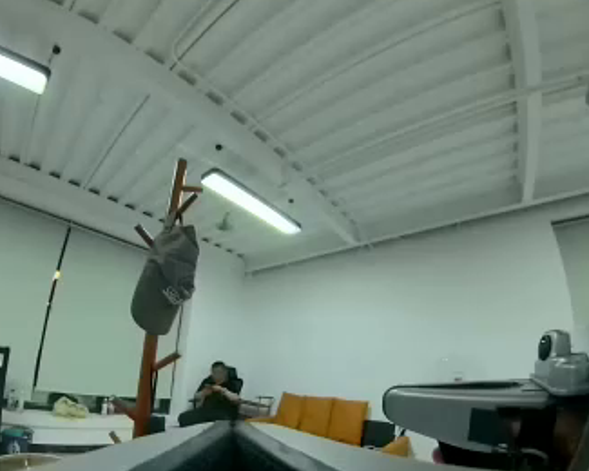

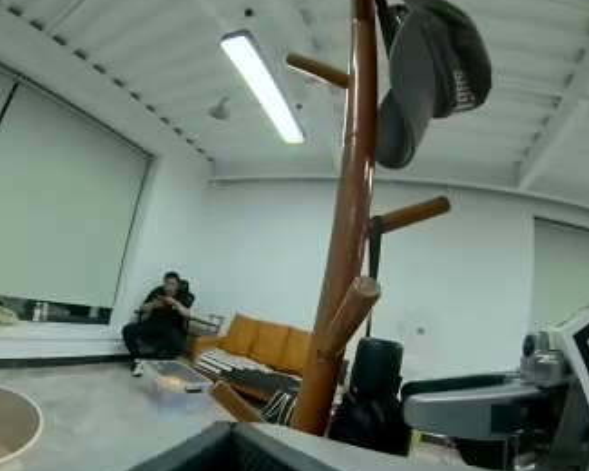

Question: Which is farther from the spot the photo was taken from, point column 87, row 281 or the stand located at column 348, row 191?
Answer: point column 87, row 281

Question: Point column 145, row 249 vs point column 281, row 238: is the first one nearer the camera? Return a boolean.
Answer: true

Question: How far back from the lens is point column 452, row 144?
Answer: 2.75 meters

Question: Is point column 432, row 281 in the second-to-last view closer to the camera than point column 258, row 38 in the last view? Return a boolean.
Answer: false

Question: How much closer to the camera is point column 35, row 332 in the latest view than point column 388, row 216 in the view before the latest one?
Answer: 1.76 meters

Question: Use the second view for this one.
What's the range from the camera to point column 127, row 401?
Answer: 1.70 meters

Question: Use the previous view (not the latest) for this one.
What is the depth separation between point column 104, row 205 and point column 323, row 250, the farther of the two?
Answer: 1.00 meters

